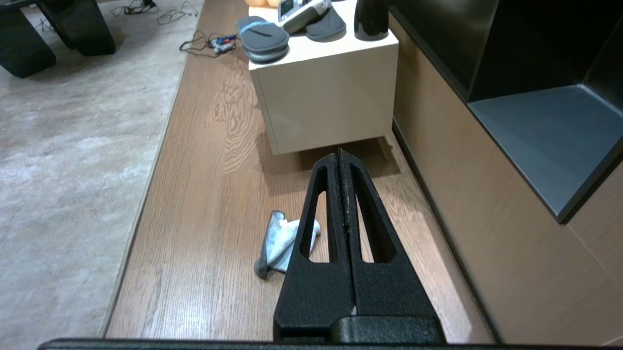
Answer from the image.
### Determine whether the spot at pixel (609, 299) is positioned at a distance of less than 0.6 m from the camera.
Yes

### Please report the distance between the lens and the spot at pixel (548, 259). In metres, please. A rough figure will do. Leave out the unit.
0.45

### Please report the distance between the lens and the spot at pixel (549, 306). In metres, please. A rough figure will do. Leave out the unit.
0.47

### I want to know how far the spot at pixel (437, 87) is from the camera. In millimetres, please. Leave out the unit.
734

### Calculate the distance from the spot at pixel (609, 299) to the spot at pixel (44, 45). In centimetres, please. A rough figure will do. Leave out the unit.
252

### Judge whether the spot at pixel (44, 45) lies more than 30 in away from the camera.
Yes

